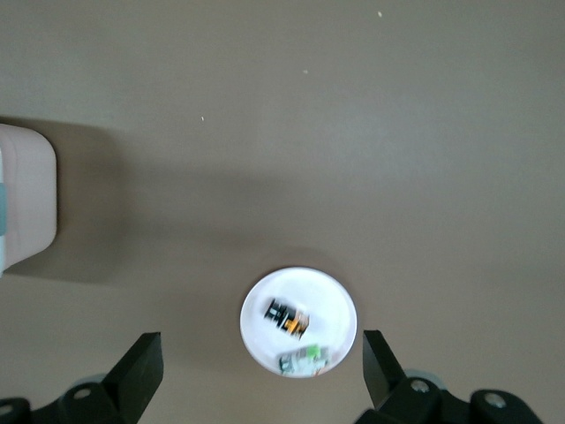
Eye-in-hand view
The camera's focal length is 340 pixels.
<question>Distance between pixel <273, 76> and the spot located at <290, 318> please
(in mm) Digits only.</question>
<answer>366</answer>
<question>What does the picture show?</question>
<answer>A round dish with two small objects sits on a plain greyish surface between black gripper fingers, with part of a pale container at the left edge.</answer>
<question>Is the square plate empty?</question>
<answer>The plate is actually round, and it isn't empty, as two small objects are on it.</answer>
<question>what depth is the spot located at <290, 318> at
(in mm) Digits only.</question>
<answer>533</answer>
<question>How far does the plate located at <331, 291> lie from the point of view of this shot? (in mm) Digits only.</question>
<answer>538</answer>
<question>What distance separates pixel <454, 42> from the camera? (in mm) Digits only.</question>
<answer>477</answer>
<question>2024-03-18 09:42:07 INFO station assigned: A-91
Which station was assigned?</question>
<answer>Station A-91</answer>
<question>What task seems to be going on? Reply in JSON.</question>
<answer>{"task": "moving small objects onto or off a plate"}</answer>
